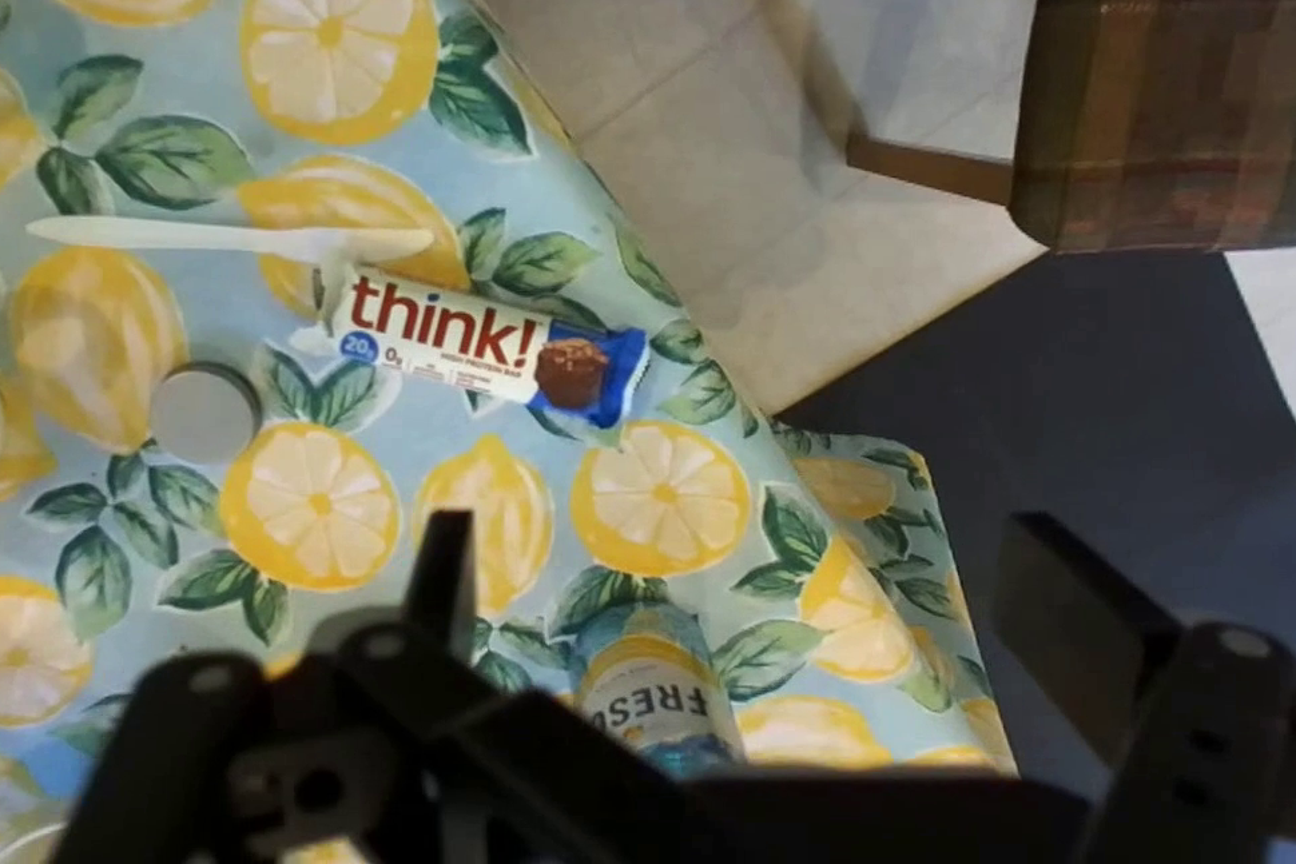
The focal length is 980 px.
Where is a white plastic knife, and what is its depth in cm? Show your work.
Position in the image: (233, 235)
Opposite edges: (28, 231), (422, 250)
Size in pixels = √((422 − 28)² + (250 − 231)²) = 394 px
Physical size ≈ 15.1 cm
Depth = focal length × physical size ÷ size in pixels = 980 × 15.1 ÷ 394 = 37.6 cm
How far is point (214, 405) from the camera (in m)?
0.40
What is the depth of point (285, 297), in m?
0.39
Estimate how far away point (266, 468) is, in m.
0.42
